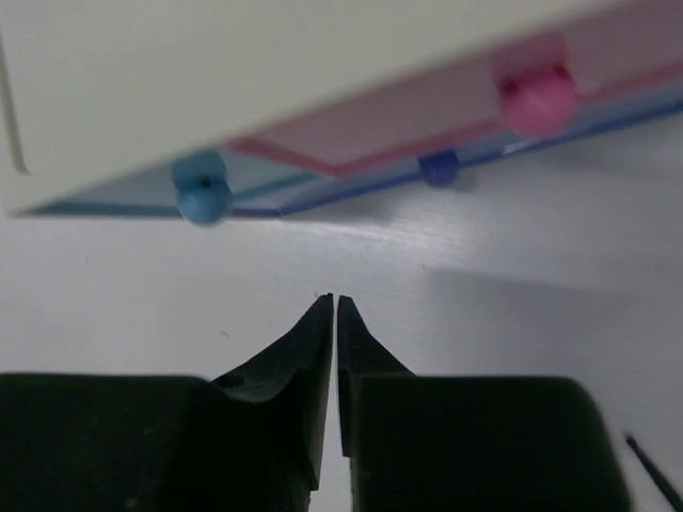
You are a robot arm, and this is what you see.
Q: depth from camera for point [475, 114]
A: Approx. 13.1 cm
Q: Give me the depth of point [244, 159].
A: Approx. 12.8 cm
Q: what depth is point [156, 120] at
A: Approx. 10.7 cm
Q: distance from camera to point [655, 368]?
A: Approx. 20.5 cm
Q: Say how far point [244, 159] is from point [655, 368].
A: Approx. 21.7 cm
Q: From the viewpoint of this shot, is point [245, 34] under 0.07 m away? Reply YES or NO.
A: NO
